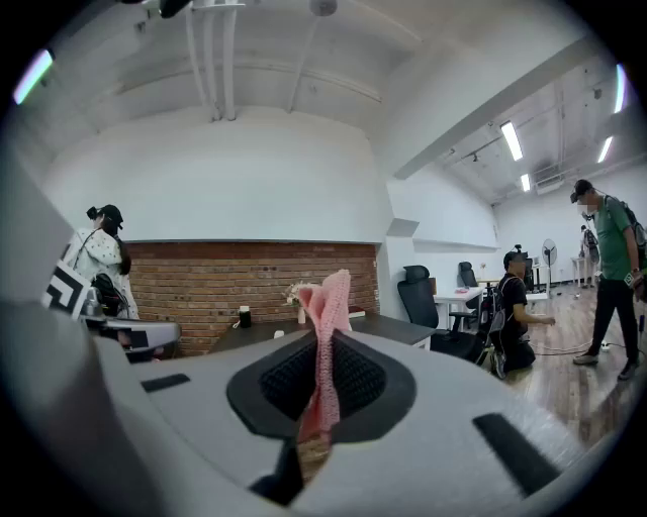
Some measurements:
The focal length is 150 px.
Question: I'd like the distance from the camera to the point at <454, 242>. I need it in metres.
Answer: 2.089 m

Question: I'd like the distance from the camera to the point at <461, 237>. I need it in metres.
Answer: 2.198 m

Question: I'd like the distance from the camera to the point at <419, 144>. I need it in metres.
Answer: 1.082 m

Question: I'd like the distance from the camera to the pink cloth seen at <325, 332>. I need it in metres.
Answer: 0.098 m

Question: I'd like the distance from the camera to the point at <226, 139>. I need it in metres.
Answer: 1.122 m

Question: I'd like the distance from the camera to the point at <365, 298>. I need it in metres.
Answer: 1.505 m

